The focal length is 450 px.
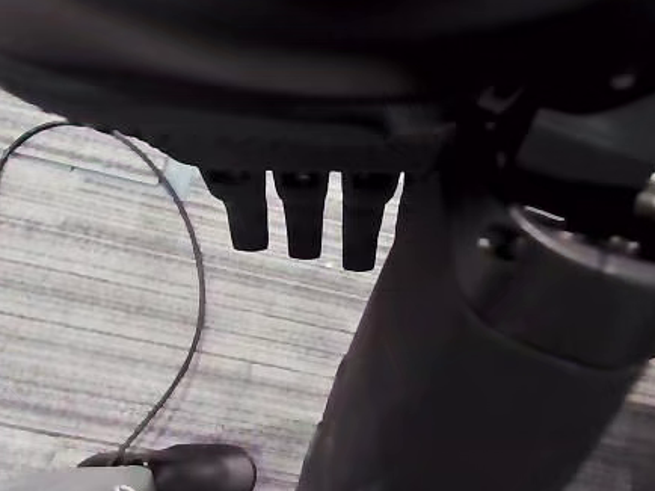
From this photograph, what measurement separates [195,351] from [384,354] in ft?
1.83

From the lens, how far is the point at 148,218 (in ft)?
2.11

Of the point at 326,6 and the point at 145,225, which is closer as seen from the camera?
the point at 326,6

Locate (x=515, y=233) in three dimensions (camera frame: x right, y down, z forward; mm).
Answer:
(21, -1, 51)

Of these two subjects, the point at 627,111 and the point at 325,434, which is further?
the point at 325,434

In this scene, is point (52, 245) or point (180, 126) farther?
point (52, 245)

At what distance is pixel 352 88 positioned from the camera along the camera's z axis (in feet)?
0.17

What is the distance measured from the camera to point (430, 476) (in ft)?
0.22

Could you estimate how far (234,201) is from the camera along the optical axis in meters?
0.12

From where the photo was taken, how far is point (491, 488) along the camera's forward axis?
6.3 cm

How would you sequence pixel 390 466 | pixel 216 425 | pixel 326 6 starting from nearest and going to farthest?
pixel 326 6, pixel 390 466, pixel 216 425

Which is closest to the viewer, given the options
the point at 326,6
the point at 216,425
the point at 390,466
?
the point at 326,6

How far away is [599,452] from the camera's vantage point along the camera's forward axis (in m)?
0.63

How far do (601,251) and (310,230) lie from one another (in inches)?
4.23

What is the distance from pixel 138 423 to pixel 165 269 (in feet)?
0.64

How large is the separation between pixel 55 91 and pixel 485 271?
5.5cm

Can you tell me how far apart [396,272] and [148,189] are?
648 millimetres

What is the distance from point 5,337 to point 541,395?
2.147ft

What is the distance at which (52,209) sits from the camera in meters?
0.63

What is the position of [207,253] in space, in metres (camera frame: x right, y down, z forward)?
(-0.164, 0.012, 0.635)

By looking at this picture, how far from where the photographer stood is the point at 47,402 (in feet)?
1.76

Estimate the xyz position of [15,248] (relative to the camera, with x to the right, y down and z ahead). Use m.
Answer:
(-0.398, 0.005, 0.597)

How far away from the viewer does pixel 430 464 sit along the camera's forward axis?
66mm
